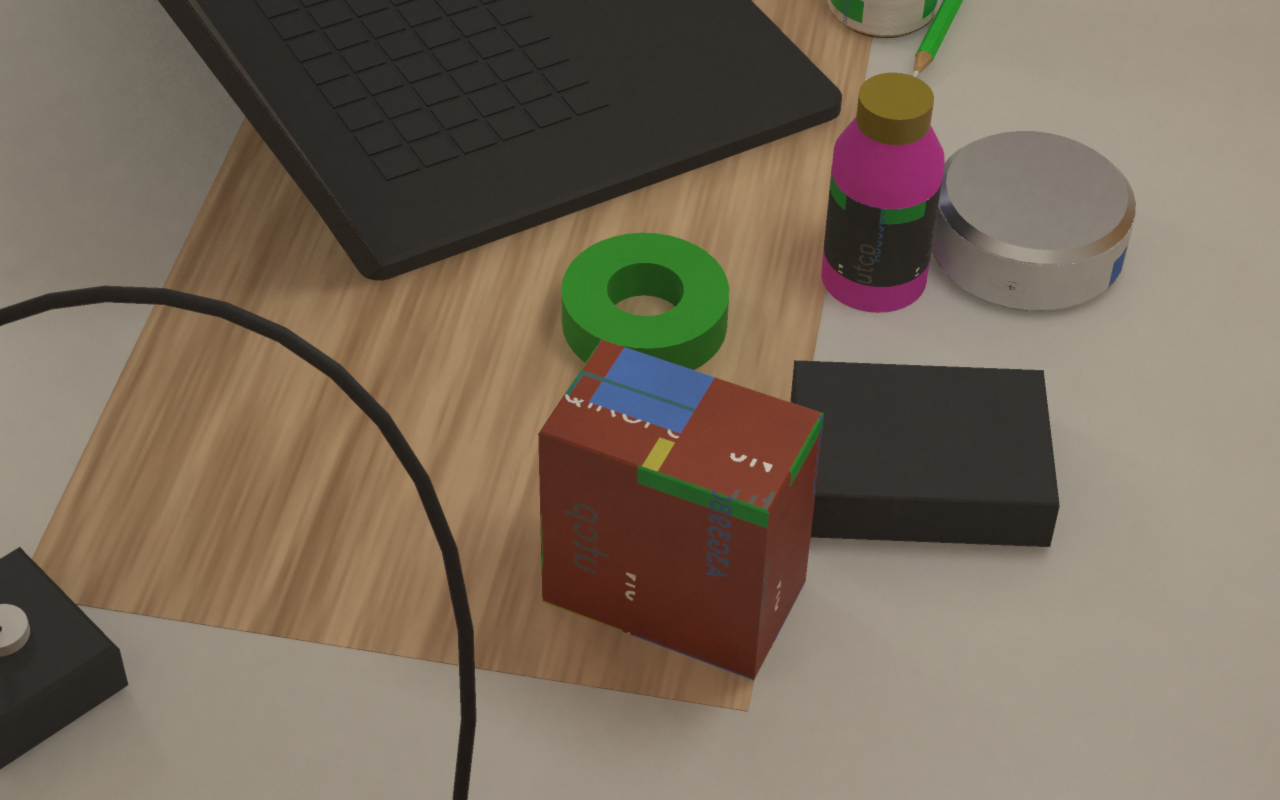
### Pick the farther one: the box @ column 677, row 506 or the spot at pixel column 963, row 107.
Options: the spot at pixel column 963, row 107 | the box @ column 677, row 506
the spot at pixel column 963, row 107

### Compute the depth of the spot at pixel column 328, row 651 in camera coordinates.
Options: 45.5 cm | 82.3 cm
82.3 cm

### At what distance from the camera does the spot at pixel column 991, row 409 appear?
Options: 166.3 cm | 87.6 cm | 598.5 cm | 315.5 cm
87.6 cm

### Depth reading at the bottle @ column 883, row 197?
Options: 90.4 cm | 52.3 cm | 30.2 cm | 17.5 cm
90.4 cm

